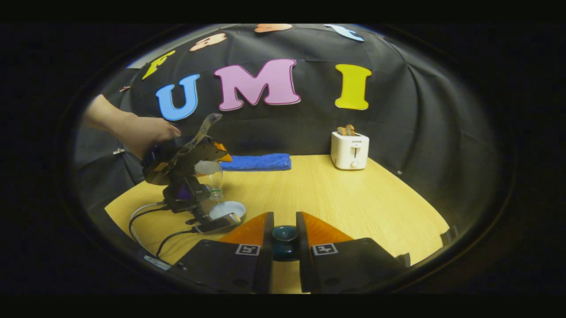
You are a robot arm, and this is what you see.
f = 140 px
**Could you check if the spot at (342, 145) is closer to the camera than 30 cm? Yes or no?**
No.

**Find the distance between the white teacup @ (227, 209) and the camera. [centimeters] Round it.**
28

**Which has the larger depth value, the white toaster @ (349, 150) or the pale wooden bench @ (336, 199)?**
white toaster

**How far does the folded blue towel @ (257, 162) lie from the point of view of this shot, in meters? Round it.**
0.59

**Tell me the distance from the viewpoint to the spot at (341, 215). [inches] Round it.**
11

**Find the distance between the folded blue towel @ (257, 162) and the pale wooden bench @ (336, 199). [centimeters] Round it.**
39

